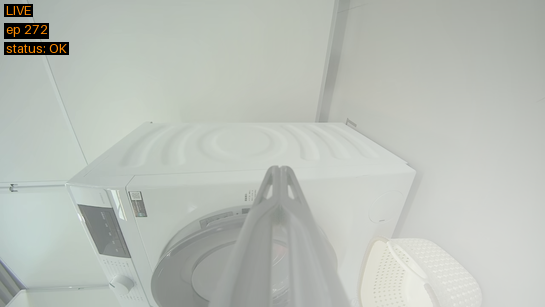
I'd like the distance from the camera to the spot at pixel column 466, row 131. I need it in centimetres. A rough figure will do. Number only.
42

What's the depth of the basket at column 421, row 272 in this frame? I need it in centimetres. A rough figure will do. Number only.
40

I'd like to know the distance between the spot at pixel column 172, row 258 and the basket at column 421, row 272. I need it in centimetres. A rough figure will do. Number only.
50

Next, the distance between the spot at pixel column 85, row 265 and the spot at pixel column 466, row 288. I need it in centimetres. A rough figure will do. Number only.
150

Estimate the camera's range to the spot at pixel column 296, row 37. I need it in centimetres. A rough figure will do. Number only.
83

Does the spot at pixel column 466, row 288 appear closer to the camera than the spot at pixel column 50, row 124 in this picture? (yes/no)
Yes.

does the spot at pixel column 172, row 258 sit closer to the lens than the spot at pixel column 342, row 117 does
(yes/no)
Yes.

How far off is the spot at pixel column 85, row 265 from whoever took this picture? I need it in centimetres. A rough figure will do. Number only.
101

